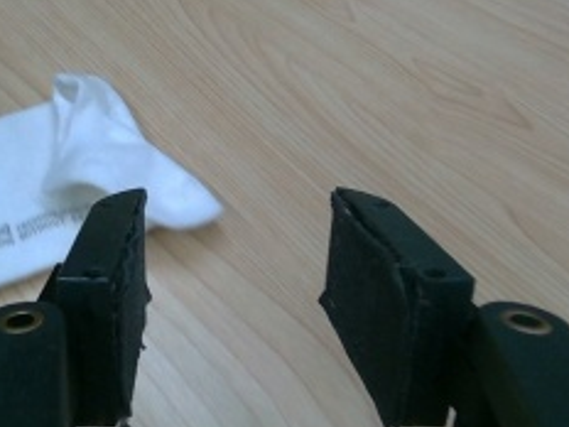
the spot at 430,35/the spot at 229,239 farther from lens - The spot at 430,35
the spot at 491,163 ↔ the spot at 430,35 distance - 0.08m
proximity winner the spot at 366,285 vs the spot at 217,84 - The spot at 366,285
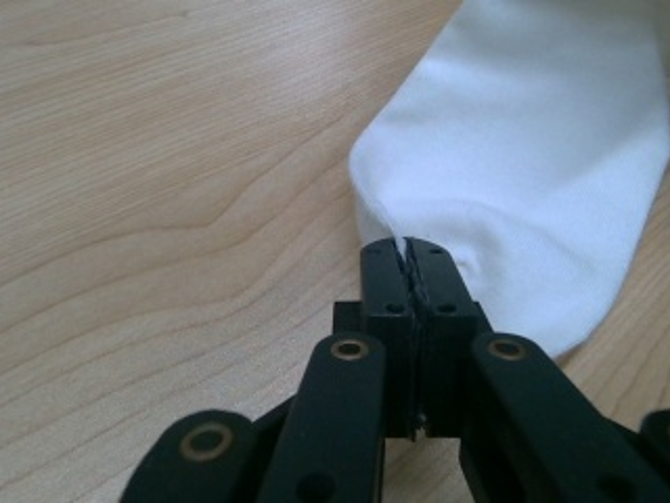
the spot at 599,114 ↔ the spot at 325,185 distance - 0.09m
